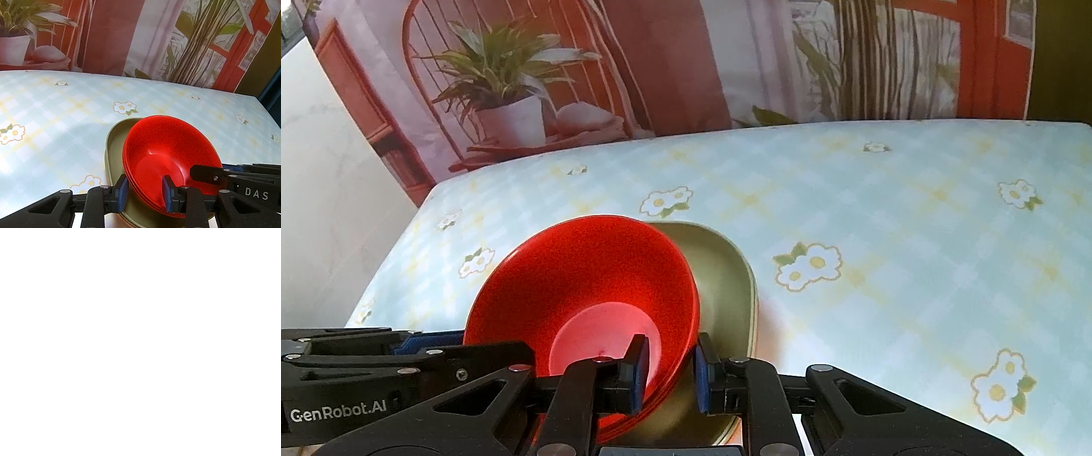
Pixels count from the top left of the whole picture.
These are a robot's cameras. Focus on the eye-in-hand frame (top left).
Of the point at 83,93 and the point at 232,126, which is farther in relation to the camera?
the point at 232,126

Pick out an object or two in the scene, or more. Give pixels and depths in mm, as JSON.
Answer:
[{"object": "olive-green plate", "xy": [114, 152], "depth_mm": 201}, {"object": "table", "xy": [27, 122], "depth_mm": 243}]

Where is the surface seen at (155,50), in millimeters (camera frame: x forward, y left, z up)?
(457, -39, 172)

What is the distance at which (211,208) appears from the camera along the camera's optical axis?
8.7cm

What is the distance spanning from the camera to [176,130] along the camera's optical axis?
20.8 cm

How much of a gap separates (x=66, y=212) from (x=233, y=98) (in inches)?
21.74

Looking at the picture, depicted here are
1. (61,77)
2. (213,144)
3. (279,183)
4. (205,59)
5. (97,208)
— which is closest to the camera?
(97,208)

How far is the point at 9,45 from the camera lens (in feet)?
1.15

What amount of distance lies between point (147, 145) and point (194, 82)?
0.39 metres

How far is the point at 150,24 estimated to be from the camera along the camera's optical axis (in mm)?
406

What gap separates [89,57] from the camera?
44.7cm

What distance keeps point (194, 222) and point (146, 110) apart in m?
0.28

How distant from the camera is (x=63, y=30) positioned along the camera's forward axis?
375 mm

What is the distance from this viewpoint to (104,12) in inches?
14.43

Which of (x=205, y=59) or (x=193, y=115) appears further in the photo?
(x=205, y=59)

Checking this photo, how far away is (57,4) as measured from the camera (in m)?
0.32

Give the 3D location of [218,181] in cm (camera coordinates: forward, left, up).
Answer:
(15.6, -7.7, -6.5)

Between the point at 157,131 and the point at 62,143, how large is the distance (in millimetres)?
135
